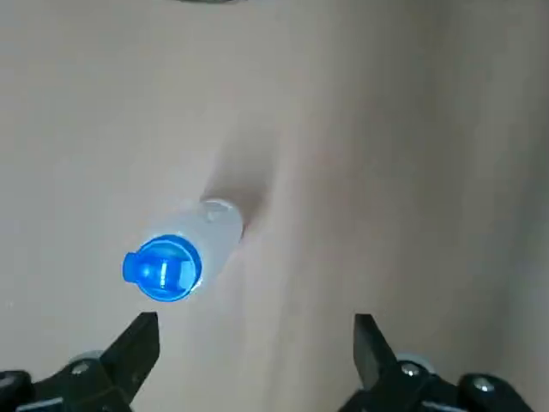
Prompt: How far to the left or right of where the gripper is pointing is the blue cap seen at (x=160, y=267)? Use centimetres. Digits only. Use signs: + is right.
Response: -9.6

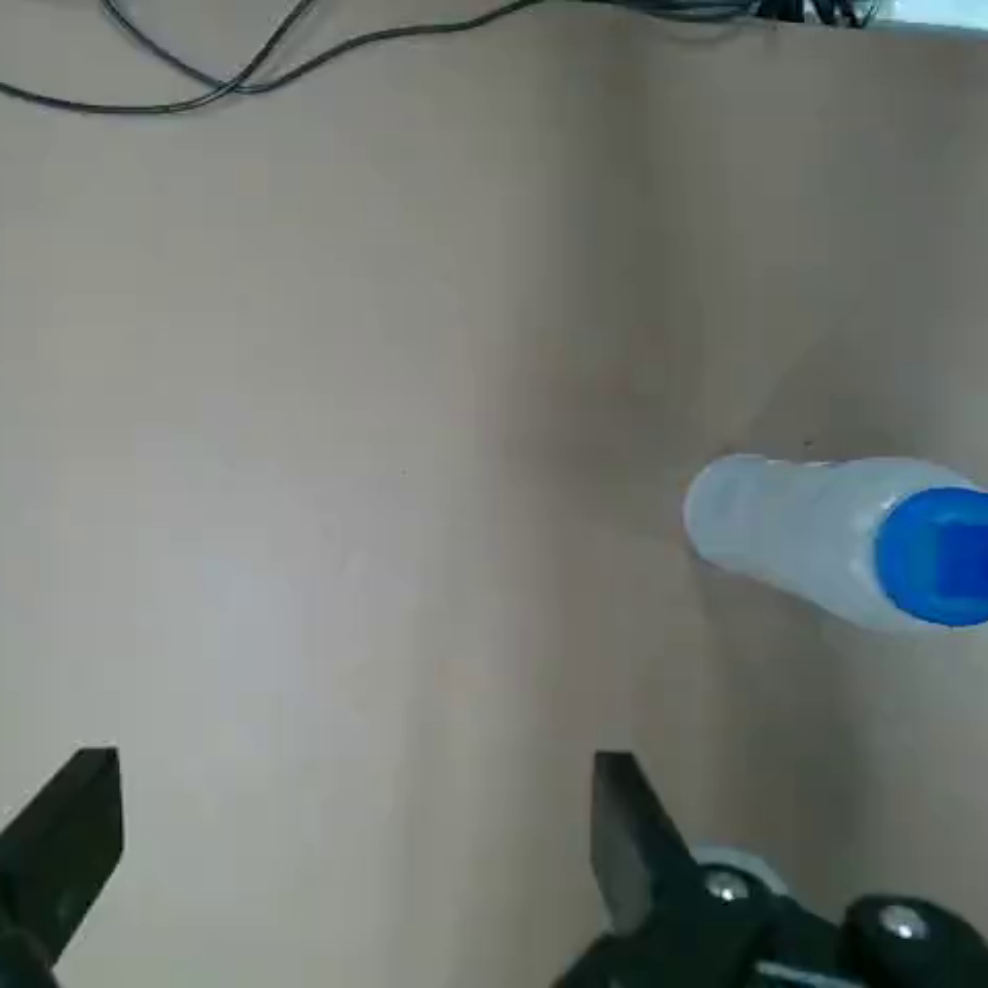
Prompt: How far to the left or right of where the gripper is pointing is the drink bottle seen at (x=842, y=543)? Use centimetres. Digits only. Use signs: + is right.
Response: 21.7

